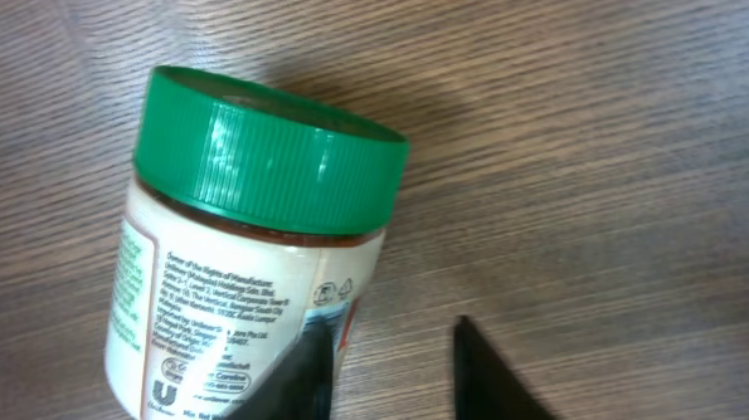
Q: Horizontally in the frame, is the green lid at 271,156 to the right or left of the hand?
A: Left
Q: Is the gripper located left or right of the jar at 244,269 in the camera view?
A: Right
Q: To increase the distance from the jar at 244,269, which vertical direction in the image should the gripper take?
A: Down
